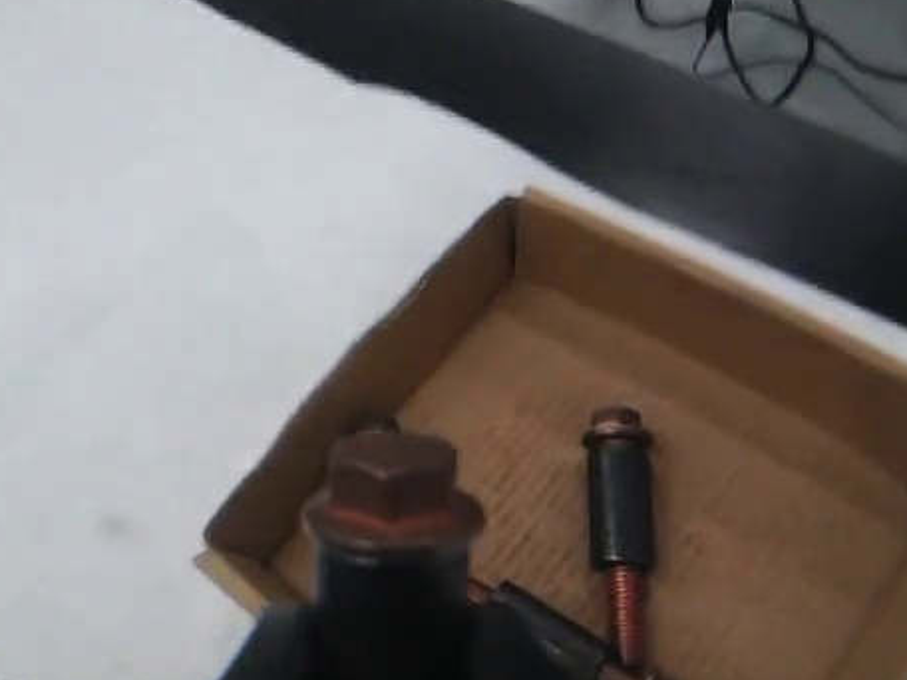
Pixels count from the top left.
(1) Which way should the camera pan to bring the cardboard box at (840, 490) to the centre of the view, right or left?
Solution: right
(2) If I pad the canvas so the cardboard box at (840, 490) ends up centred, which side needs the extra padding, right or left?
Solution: right
